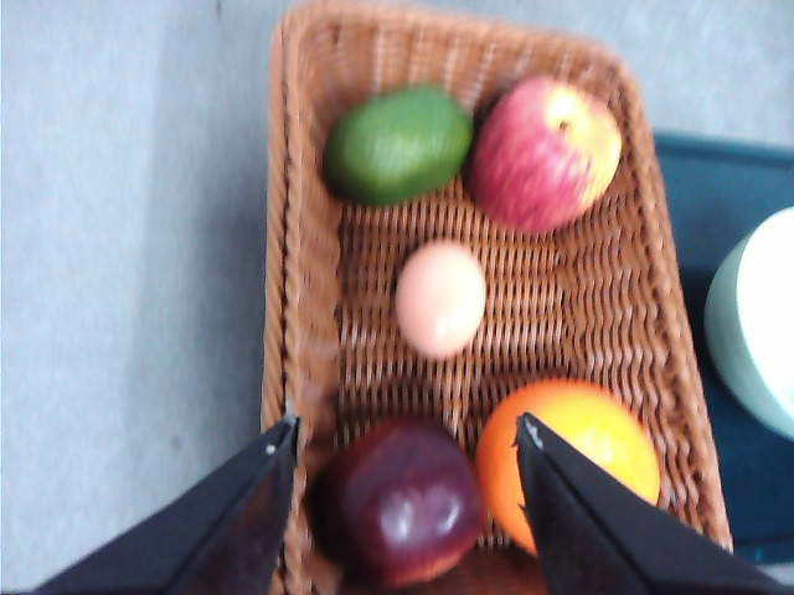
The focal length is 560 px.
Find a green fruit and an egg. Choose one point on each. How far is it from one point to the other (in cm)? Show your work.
Green fruit: pixel (398, 148), depth ≈ 26.2 cm
Egg: pixel (439, 300), depth ≈ 26.2 cm
Difference in the image plane ≈ 7.3 cm
Depth difference = 26.2 - 26.2 = 0.0 cm
Straight-line distance = √(difference in the image plane² + depth difference²) = √(7.3² + 0.0²) = 7.3 cm
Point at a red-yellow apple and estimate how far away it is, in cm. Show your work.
Pixel: (547, 151)
Opposite edges: (510, 226), (578, 89)
Apparent size = √((578 - 510)² + (226 - 89)²) = 153 px
Physical size ≈ 7.6 cm
Distance from the camera = focal length × physical size / apparent size = 560 × 7.6 / 153 = 27.8 cm
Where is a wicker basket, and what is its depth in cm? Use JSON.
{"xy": [586, 304], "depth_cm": 31.1}
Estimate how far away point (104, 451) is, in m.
0.252
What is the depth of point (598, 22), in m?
0.411
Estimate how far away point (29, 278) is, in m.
0.264
